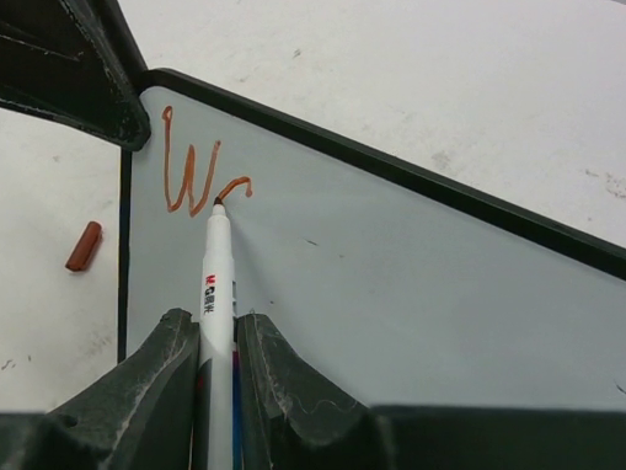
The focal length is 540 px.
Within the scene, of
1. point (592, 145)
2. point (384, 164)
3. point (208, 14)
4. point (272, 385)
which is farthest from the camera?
point (208, 14)

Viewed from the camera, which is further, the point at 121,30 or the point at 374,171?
the point at 121,30

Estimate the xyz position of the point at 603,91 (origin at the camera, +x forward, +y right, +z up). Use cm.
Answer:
(47.5, 23.2, 11.5)

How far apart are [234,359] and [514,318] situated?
7.9 centimetres

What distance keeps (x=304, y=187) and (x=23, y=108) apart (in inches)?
4.10

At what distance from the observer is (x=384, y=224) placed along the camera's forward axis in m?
0.163

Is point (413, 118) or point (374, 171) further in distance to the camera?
point (413, 118)

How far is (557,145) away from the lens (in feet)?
1.447

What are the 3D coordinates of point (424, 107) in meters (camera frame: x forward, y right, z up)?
(0.470, 0.091, 0.106)

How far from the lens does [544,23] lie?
53.0 cm

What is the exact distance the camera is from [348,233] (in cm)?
17.0

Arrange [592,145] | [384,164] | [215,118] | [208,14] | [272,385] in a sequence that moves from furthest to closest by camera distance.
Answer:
[208,14] → [592,145] → [215,118] → [384,164] → [272,385]

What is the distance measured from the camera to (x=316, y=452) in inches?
1.56

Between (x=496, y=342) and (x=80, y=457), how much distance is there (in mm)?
141

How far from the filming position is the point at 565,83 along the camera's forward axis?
1.581ft

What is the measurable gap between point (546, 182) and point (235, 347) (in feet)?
1.149

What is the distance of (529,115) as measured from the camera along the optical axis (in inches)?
18.16

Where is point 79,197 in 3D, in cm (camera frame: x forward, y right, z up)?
(41.9, -19.3, 3.1)

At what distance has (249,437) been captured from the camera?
0.092 metres

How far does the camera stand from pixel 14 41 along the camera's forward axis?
0.167 m

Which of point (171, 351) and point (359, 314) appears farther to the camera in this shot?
point (359, 314)

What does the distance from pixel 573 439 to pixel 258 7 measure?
58.9 cm

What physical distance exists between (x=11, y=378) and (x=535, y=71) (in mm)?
481
